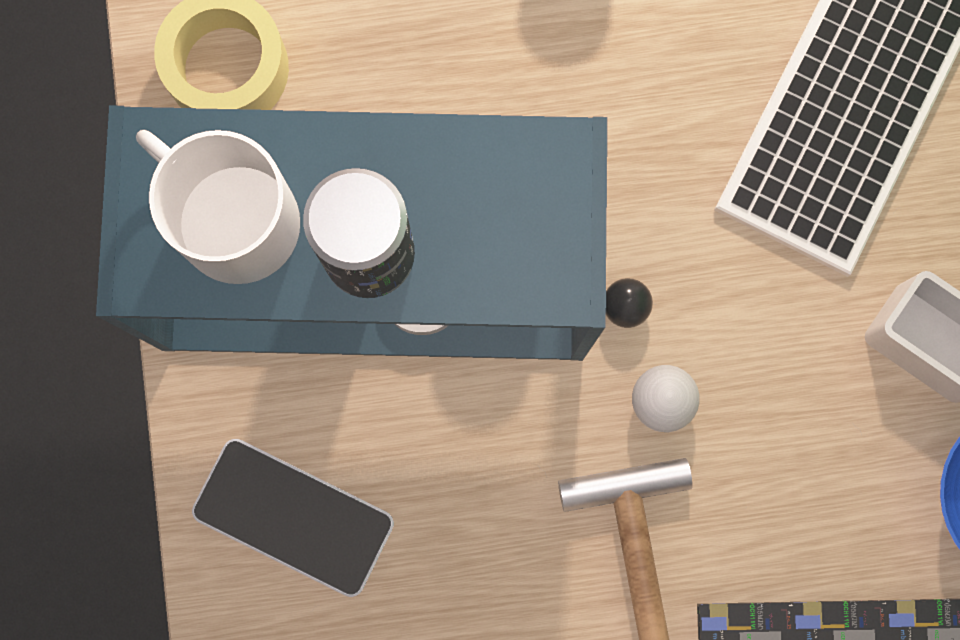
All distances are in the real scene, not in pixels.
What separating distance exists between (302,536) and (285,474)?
2.14 inches

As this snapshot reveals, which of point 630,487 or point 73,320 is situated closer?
point 630,487

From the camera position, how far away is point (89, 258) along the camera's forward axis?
2.014 metres

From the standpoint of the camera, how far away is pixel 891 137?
121.0cm

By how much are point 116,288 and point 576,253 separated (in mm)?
332

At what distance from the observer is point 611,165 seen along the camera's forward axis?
48.14 inches

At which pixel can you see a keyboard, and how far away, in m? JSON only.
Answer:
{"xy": [842, 124], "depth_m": 1.214}

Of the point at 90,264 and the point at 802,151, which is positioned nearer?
the point at 802,151

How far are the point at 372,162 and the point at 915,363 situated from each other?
495mm

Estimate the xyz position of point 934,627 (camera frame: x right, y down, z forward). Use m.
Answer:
(0.380, 0.257, 1.155)

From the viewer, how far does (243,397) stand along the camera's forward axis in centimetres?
119.2

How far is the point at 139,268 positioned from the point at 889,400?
64.1cm

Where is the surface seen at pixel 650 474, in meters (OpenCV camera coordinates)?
(0.143, 0.130, 1.159)

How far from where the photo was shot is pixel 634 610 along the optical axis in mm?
1153

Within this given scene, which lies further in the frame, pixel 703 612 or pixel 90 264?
pixel 90 264

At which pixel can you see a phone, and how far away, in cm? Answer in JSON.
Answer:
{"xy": [293, 517], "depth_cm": 117.0}

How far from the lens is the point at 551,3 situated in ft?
4.080

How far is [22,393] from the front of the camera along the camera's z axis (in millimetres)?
1986

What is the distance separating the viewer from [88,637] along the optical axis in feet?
6.358
